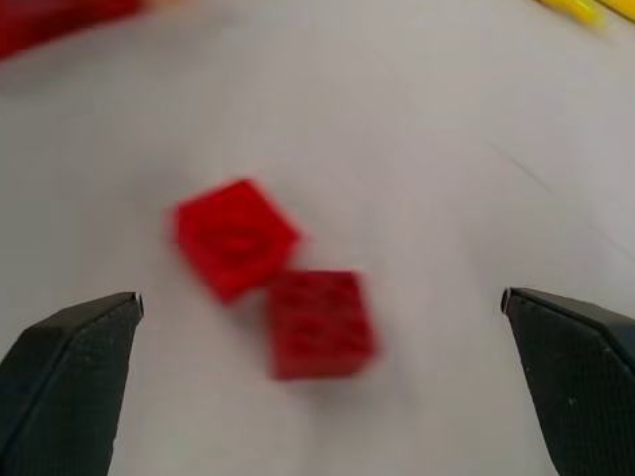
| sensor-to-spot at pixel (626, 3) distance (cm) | 42.2 |
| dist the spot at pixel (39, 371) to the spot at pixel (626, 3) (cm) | 49.1 |
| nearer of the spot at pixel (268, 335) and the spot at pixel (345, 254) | spot at pixel (268, 335) |
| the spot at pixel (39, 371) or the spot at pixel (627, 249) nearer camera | spot at pixel (39, 371) |
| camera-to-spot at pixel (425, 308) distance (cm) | 19.8 |
